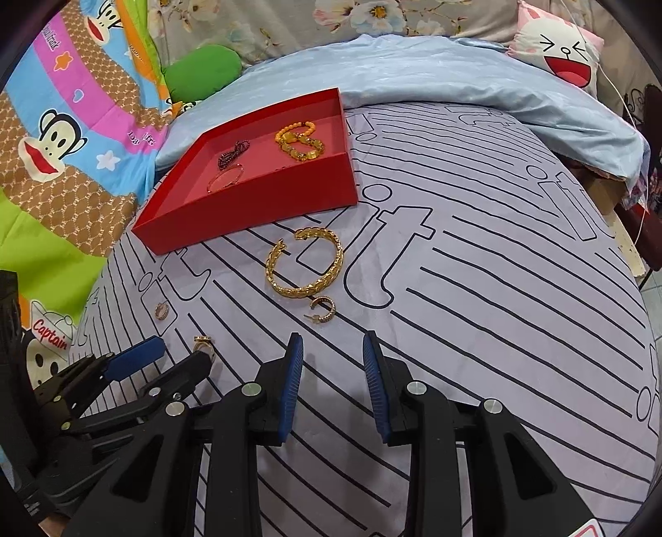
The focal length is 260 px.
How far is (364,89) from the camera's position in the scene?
1.035ft

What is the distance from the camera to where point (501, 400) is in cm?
10.5

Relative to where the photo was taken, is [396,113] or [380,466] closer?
[380,466]

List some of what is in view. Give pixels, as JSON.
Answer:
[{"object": "small gold hoop earring", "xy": [320, 310]}]

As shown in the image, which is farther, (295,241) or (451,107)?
(451,107)

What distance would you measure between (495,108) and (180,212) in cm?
47.2

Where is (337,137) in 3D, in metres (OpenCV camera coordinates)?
(0.006, -0.180, 0.294)

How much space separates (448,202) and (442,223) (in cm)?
2.6

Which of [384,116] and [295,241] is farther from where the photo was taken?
[384,116]

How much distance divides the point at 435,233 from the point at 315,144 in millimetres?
200

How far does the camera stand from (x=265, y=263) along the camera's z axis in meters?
0.200

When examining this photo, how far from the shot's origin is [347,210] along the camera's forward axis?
210 mm

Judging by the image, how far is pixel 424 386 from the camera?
77mm

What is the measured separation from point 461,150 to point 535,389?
0.239m

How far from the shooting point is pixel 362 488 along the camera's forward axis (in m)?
0.100

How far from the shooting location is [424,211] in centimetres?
19.0

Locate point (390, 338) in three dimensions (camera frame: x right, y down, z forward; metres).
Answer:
(0.034, 0.035, 0.144)

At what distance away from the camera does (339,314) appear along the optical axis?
0.161 m
